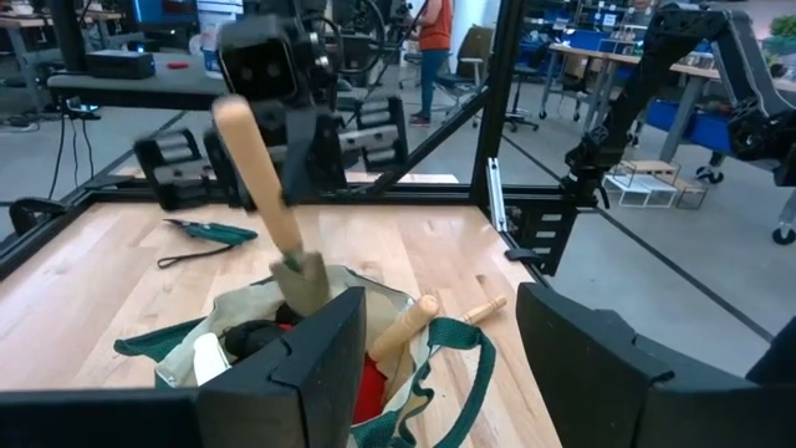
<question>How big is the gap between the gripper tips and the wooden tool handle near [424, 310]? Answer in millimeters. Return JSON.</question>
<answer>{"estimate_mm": 184}</answer>
